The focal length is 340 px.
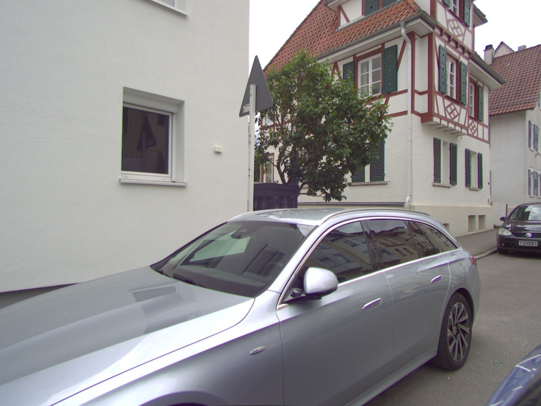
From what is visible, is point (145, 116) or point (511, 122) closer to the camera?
point (145, 116)

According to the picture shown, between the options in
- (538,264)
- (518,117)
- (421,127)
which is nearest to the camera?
(538,264)

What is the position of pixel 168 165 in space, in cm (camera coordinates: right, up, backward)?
(-171, 60, -555)

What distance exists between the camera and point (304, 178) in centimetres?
821

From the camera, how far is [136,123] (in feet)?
26.5

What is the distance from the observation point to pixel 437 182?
12479 millimetres

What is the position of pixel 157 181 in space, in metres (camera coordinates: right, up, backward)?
(-1.75, 0.32, -5.07)

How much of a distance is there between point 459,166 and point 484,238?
2933 mm

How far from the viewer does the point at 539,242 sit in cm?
926

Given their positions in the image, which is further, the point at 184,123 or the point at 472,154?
the point at 472,154

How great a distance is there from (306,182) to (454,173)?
8.07 metres

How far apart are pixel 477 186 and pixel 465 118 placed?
3.41 m

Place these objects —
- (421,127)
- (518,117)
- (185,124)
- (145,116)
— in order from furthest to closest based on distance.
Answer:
1. (518,117)
2. (421,127)
3. (145,116)
4. (185,124)

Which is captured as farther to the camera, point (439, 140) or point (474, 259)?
point (439, 140)

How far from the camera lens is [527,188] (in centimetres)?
2128

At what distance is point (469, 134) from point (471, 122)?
0.64 meters

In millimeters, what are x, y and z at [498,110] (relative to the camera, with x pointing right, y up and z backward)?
(14419, 5631, -21888)

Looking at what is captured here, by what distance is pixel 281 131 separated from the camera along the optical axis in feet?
27.3

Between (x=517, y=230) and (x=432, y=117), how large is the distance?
4.23m

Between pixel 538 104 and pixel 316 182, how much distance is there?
2253 centimetres

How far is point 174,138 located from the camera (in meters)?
5.63

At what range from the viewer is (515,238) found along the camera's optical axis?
9670 mm

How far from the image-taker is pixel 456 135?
1379 cm
